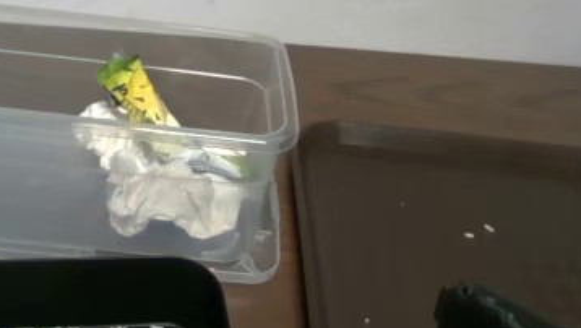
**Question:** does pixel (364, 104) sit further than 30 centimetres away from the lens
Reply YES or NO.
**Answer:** YES

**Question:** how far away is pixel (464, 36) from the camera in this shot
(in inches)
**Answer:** 25.6 inches

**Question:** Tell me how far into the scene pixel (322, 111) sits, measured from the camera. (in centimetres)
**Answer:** 50.4 centimetres

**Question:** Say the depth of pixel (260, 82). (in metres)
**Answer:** 0.364 metres

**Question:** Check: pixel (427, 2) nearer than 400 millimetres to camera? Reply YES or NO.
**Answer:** NO

